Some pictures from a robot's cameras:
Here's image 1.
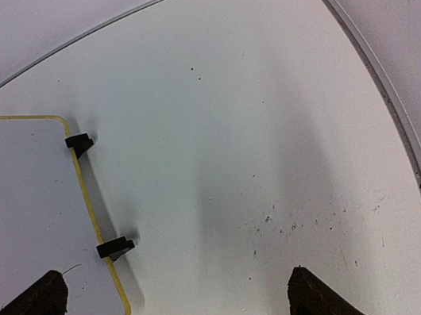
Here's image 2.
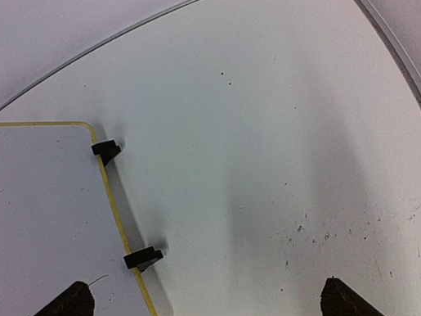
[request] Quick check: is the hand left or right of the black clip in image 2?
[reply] right
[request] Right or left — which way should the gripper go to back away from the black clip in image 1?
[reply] right
